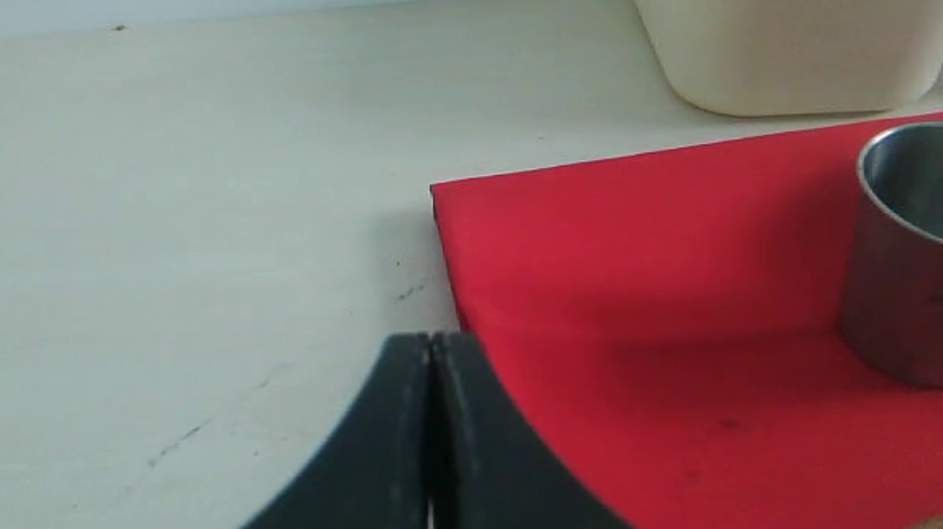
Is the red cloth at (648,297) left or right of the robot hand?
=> Right
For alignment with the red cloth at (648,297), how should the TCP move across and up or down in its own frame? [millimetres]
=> Right: 96 millimetres / down: 99 millimetres
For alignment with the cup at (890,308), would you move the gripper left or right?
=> Right
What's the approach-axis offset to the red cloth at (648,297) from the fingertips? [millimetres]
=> Approximately 208 millimetres
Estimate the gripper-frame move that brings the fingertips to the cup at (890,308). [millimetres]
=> Right: 170 millimetres / down: 76 millimetres / forward: 159 millimetres
